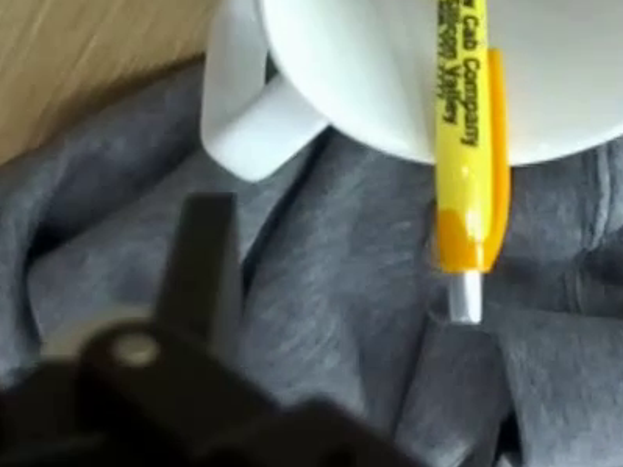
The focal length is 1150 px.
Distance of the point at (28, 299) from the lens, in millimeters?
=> 303
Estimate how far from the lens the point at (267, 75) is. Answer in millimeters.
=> 234
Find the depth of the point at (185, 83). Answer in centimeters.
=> 29.9
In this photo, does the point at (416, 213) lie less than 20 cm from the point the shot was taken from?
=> nope
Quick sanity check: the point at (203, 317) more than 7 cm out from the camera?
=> yep
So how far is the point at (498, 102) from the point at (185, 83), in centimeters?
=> 11.1
